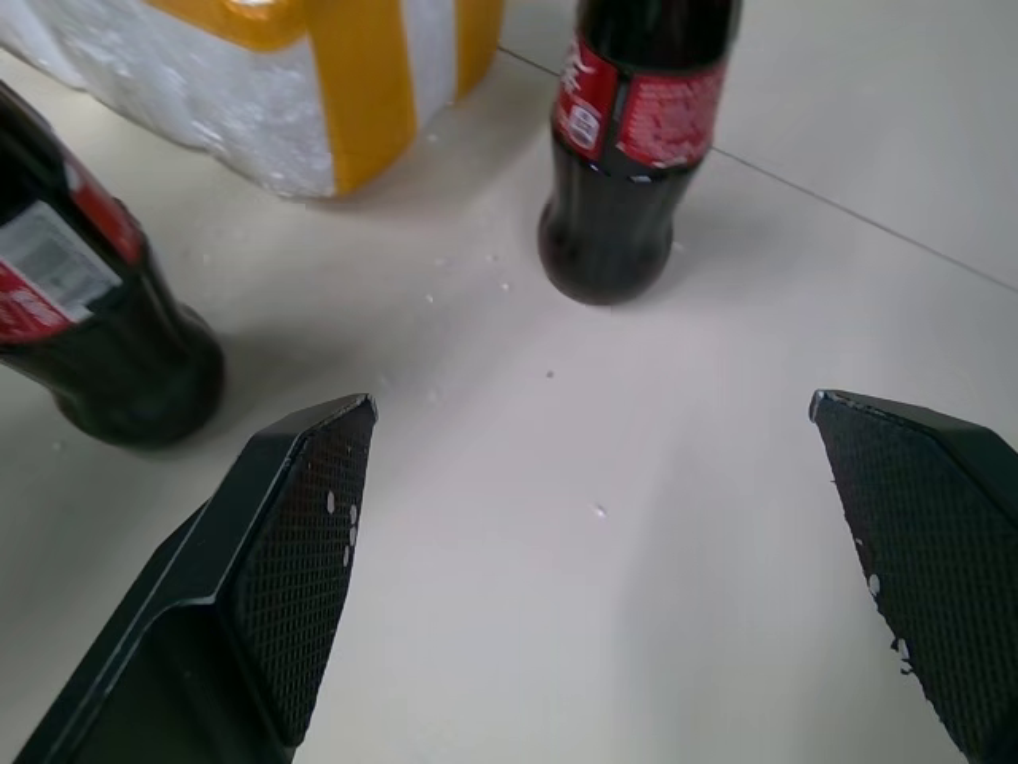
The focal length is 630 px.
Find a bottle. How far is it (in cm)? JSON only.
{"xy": [633, 115], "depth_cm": 19.2}
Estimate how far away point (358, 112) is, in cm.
26.0
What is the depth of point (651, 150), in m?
0.202
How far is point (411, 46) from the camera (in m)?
0.265
